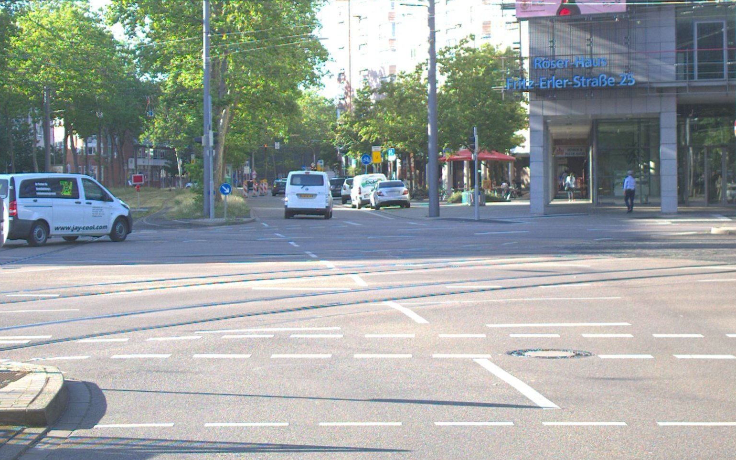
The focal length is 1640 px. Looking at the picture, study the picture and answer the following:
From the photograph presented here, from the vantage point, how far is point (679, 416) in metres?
10.8

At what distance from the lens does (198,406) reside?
11209 mm

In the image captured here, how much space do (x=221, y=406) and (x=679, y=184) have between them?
175 feet

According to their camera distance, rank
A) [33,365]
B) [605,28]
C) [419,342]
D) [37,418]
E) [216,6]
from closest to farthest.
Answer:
[37,418]
[33,365]
[419,342]
[605,28]
[216,6]

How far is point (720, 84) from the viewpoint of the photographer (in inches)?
2426

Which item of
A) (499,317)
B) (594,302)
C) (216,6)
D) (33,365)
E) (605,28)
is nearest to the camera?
(33,365)

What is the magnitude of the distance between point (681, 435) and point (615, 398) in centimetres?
173

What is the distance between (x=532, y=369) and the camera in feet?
44.2

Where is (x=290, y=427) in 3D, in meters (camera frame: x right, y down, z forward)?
(-0.49, 1.23, 10.25)

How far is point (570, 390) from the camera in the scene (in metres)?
12.0

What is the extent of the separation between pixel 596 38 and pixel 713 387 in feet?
173

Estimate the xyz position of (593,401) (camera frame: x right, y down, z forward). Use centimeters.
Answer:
(159, 120, 1154)

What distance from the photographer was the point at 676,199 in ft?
206

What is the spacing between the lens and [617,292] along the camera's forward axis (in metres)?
21.6

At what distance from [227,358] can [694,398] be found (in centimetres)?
436

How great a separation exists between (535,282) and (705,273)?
322cm

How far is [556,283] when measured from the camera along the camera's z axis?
24.1 m

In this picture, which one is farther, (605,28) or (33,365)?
(605,28)

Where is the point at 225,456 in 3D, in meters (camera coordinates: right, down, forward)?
(-0.80, 1.26, 9.19)

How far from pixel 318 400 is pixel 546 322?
643 cm

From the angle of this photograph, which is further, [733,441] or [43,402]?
[43,402]

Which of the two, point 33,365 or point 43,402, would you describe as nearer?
point 43,402

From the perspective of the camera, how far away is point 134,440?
32.0 feet
